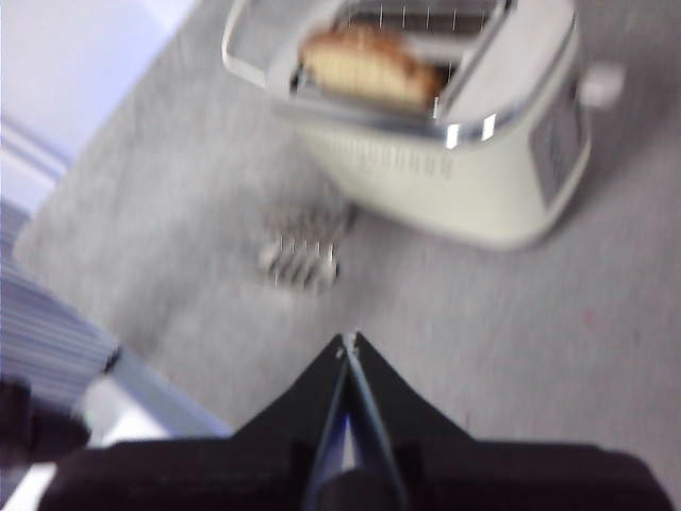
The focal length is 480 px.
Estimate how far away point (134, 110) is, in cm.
87.8
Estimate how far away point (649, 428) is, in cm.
34.0
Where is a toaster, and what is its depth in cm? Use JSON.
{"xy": [483, 167], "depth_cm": 32.8}
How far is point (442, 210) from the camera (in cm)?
41.6
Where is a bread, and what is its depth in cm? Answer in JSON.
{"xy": [358, 61], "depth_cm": 33.0}
